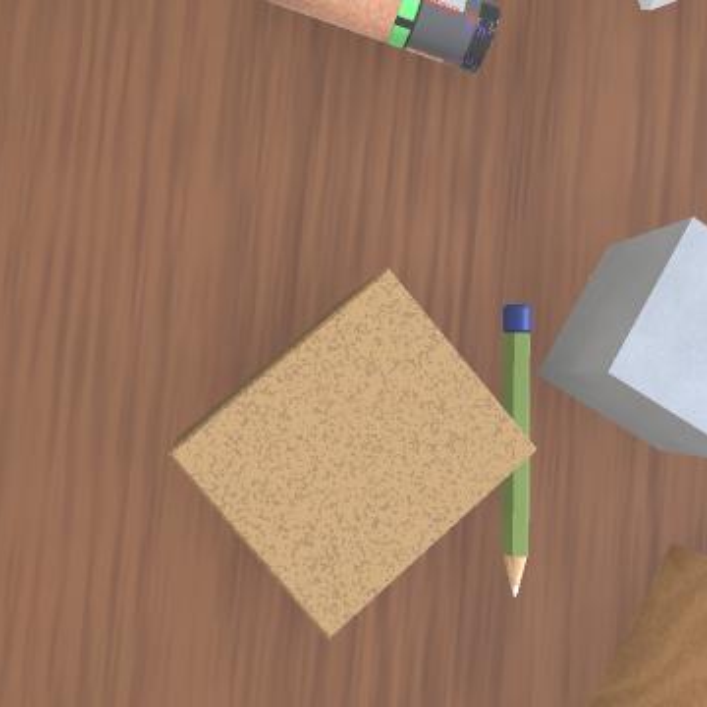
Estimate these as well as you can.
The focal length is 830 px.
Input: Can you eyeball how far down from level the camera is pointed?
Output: 80 deg
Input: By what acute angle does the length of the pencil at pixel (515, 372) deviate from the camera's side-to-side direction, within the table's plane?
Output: 89 deg
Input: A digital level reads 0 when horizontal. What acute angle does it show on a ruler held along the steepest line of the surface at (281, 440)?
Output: 0 deg
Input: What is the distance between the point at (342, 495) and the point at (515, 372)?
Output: 88 mm
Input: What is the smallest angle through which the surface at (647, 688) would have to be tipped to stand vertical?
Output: 0 deg
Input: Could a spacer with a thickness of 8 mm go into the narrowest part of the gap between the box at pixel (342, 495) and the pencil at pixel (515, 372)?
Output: Yes
